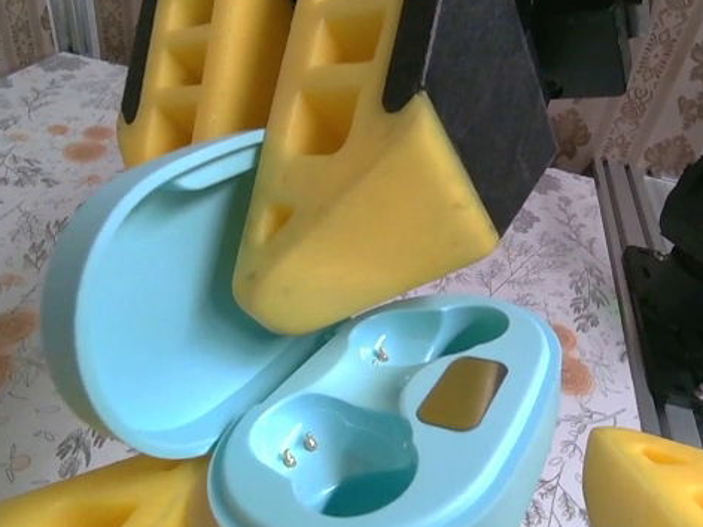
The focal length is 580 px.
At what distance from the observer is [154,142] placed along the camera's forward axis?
10.0 centimetres

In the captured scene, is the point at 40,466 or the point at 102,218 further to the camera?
the point at 40,466

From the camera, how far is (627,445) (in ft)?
0.26

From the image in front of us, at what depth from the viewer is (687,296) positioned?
17.73 inches

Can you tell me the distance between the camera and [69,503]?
0.07 m

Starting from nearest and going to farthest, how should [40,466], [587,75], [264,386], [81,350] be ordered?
[81,350] → [264,386] → [587,75] → [40,466]

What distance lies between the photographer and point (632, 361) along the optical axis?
0.45 metres

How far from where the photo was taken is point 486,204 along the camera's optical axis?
8.9 centimetres

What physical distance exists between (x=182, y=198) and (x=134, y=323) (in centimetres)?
1.7

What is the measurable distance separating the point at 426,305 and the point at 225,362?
3.6 cm

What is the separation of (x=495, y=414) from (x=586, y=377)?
0.40 meters

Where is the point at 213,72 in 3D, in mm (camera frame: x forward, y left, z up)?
(93, 22, 30)

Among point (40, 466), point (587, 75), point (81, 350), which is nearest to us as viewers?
point (81, 350)

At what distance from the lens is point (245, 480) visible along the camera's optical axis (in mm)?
70

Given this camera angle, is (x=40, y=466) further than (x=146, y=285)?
Yes

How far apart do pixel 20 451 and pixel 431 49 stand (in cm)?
35.6

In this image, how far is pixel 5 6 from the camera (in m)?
0.72

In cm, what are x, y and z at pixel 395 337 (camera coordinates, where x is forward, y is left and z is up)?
(10.1, -0.8, -1.3)

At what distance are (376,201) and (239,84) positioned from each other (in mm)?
35

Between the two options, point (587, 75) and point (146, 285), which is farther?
point (587, 75)

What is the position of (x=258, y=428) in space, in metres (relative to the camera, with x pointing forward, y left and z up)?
(0.078, 0.012, -0.021)

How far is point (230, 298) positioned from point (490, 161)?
0.147 feet

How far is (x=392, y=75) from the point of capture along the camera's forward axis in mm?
74
